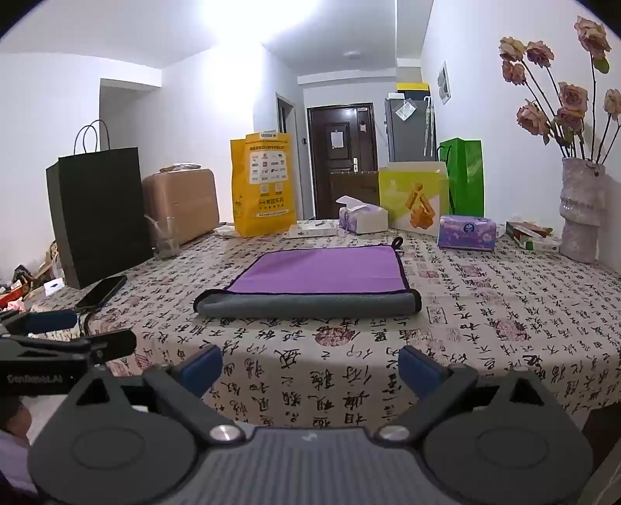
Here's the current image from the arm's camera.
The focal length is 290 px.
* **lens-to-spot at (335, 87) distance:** 4269mm.
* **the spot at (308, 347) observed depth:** 299mm.
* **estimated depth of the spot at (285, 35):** 2588mm.
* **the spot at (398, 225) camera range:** 796mm.
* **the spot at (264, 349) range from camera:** 297mm.
